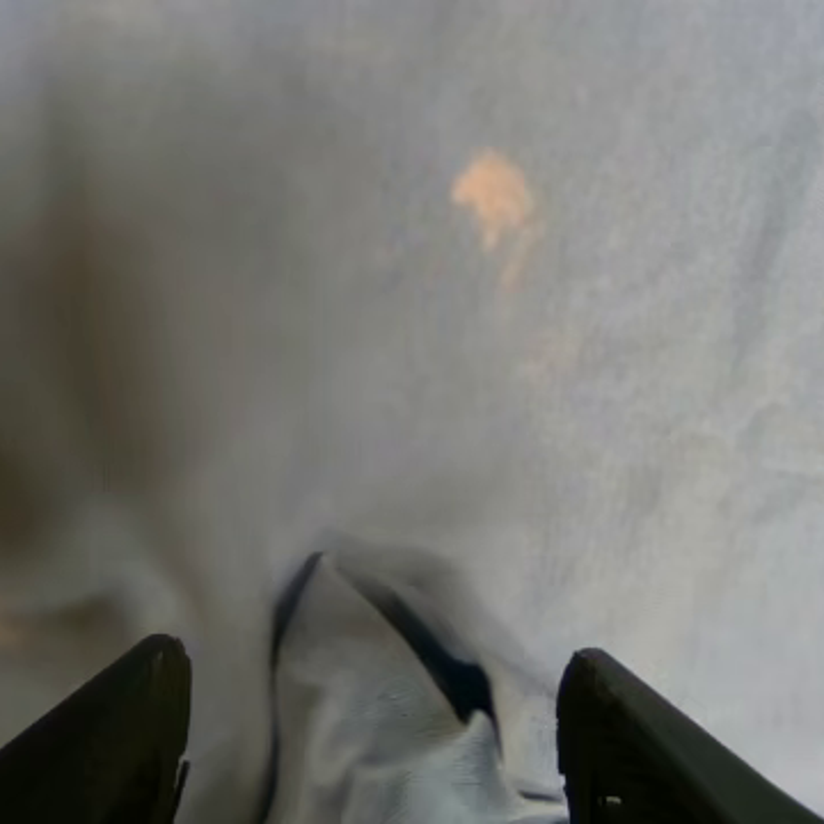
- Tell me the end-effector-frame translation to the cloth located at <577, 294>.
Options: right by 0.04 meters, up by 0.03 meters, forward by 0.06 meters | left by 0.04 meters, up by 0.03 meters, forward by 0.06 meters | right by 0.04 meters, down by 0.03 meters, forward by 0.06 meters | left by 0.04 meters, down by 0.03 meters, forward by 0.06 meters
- right by 0.04 meters, up by 0.03 meters, forward by 0.06 meters
